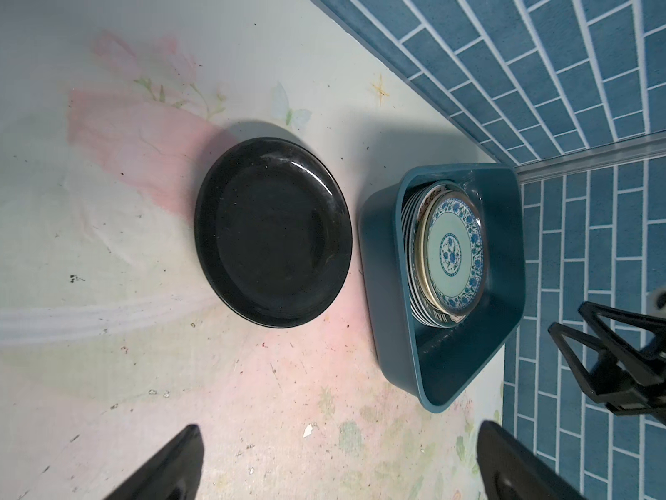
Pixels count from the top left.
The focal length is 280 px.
Please tell me the depth of point 214,355 as seen from the camera. Use centimeters. Reply in plain English.
Looking through the camera, point 214,355 is about 21.7 cm away.

Please tell me the depth of point 476,261 as seen from the camera. Use centimeters. Reply in plain English.
Looking through the camera, point 476,261 is about 39.9 cm away.

Please tell me the depth of point 508,199 as seen from the camera. Use centimeters. Reply in plain English.
Looking through the camera, point 508,199 is about 47.0 cm away.

